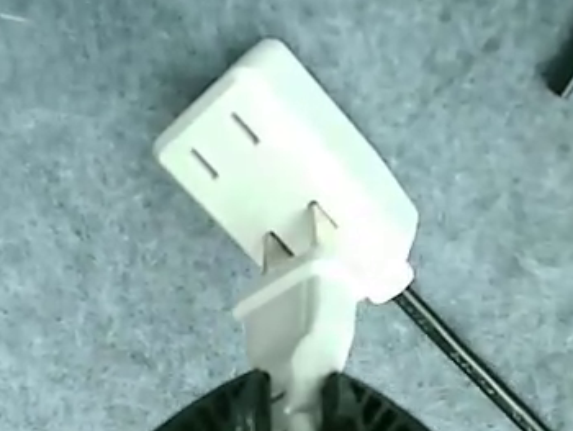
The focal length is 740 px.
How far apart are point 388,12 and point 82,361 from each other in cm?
12.1

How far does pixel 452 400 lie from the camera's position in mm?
173

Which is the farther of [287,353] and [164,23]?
[164,23]

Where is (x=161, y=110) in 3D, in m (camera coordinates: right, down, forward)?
(-0.026, -0.022, 0.161)

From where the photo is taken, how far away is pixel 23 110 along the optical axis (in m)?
0.170

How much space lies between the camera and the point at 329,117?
0.468 ft

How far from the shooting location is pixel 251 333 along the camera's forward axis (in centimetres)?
13.8

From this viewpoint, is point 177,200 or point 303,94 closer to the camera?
point 303,94

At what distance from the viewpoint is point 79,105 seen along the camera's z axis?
166 mm

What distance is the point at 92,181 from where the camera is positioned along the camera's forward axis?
17.3 cm

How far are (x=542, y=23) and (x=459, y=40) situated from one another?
1.5 centimetres

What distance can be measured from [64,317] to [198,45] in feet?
0.271

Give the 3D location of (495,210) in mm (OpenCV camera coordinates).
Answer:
(43, -1, 150)

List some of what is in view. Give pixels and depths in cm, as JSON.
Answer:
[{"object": "white plug", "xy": [303, 323], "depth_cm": 12.9}]

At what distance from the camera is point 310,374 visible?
0.125m

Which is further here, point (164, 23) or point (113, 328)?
point (113, 328)

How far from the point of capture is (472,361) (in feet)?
0.541

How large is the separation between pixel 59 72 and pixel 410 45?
7.5cm
